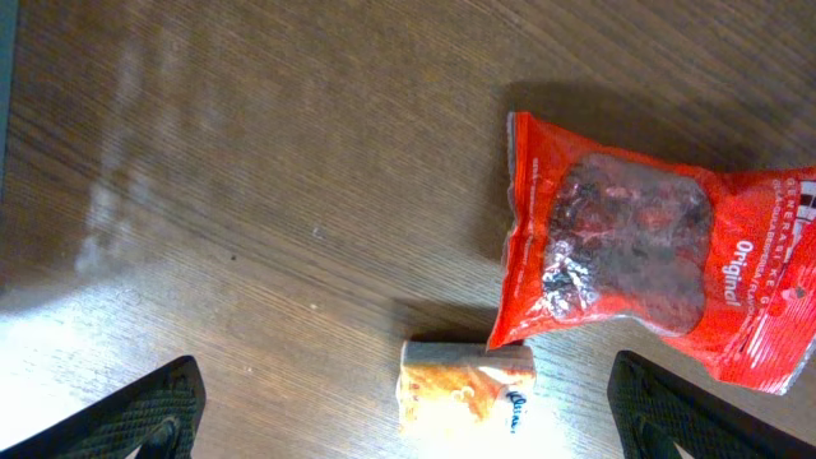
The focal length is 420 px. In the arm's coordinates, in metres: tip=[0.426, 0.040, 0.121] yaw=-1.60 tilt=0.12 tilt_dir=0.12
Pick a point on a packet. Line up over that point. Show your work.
Packet: at (466, 384)
Where the gripper would land: (411, 212)
Gap right in the picture ~ 0.031 m
Gap up in the picture ~ -0.087 m
Picture right, in the arm's axes = (cos(yaw), sin(yaw)) = (cos(-1.60), sin(-1.60)) = (-0.029, -1.000)
Picture up, in the arm's axes = (-sin(yaw), cos(yaw)) = (1.000, -0.029)
Move = gap right * picture right + gap up * picture up = 0.031 * (-0.029, -1.000) + (-0.087) * (1.000, -0.029) = (-0.088, -0.028) m
New position = tip + move = (0.426, 0.040) + (-0.088, -0.028) = (0.338, 0.012) m
Length of the move = sqrt((-0.088)**2 + (-0.028)**2) = 0.092 m
Lined up already (within 0.02 m)? 0.092 >= 0.02, so no
